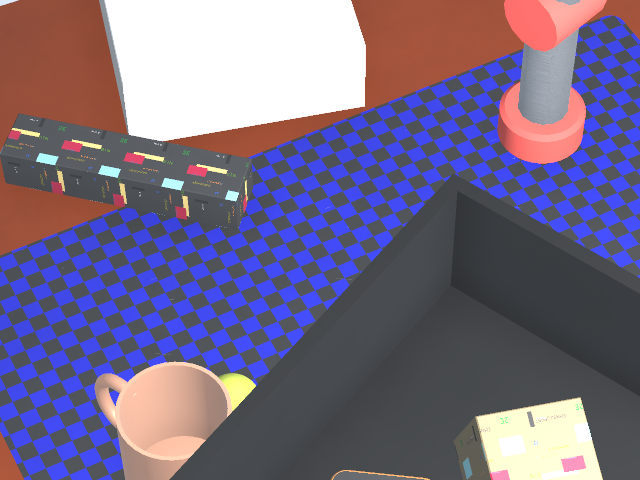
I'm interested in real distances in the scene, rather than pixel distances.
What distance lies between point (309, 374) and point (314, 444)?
89mm

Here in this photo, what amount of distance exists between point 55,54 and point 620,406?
1.907ft

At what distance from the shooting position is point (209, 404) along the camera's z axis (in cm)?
143.2

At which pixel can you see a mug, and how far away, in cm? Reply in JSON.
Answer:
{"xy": [163, 416], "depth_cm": 145.3}

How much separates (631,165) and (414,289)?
0.827 feet

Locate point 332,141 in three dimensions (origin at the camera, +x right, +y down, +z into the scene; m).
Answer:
(0.010, -0.082, 1.658)

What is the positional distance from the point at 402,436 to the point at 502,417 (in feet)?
0.69

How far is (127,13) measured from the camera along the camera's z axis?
1646 millimetres

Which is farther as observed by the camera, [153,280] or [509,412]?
[153,280]

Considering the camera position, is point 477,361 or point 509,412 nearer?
point 509,412

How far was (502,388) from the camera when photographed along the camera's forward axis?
4.930 feet

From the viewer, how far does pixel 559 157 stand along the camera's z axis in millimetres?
1634

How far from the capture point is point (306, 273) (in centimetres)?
157.4

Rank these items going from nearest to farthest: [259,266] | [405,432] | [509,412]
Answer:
[509,412] → [405,432] → [259,266]

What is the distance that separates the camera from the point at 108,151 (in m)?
1.60

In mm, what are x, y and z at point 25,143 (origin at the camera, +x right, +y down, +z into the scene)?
(-237, -78, 1609)

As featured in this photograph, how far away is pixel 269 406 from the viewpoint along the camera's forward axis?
1372mm

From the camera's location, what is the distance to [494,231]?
4.837 feet
